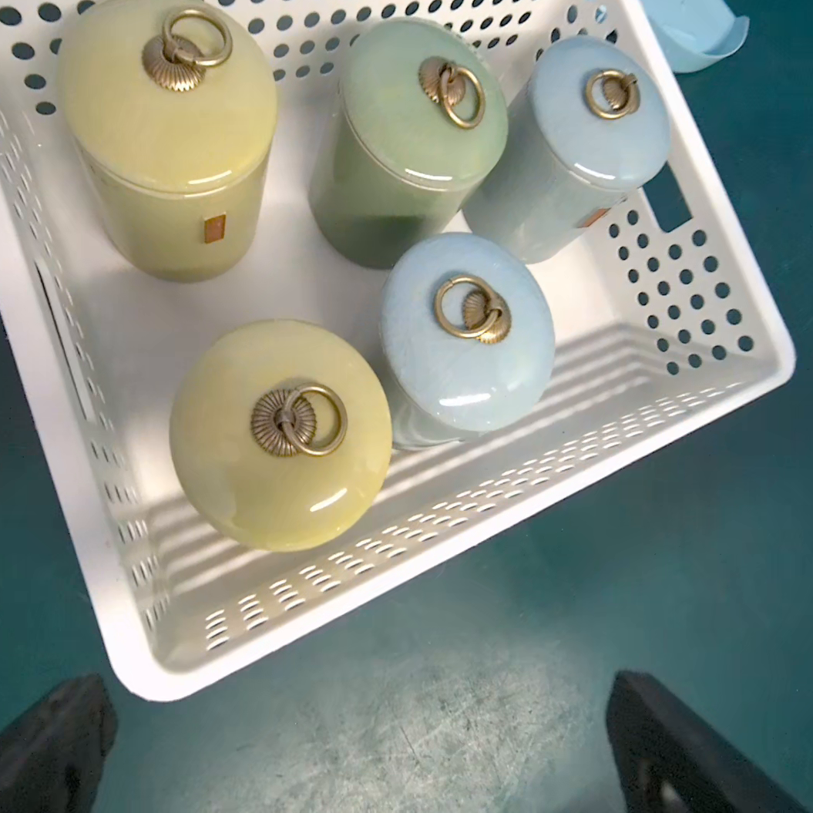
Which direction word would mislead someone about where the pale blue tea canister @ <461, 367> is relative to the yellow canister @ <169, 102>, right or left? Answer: Left.
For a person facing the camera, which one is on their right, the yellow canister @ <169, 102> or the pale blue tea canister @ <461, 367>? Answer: The yellow canister.
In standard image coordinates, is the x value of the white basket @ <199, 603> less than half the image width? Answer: Yes.
